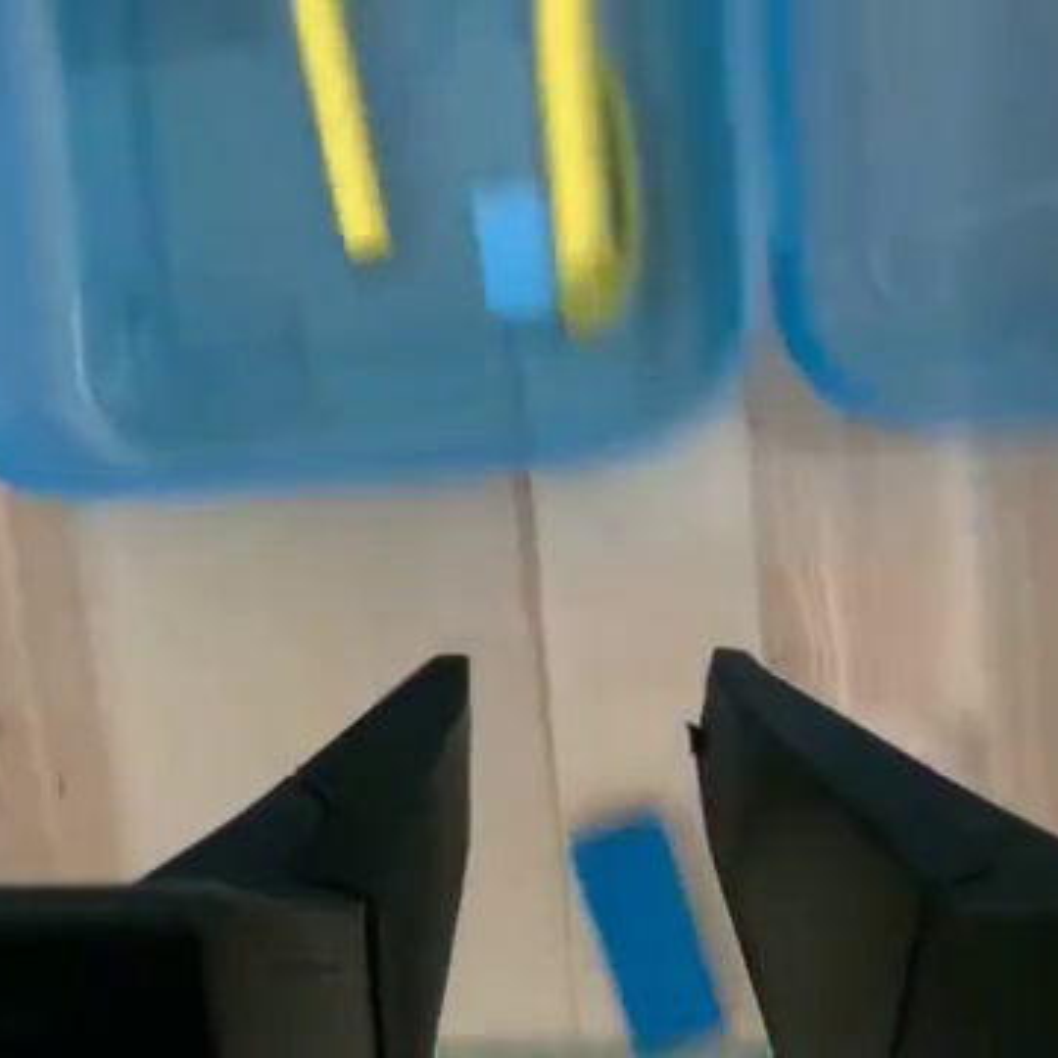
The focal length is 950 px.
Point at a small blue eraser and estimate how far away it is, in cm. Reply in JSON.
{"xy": [506, 204], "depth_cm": 19.2}
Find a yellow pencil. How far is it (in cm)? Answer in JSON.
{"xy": [330, 72], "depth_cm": 18.9}
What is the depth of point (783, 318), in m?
0.185
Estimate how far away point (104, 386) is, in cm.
19.1
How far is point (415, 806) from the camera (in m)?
0.069
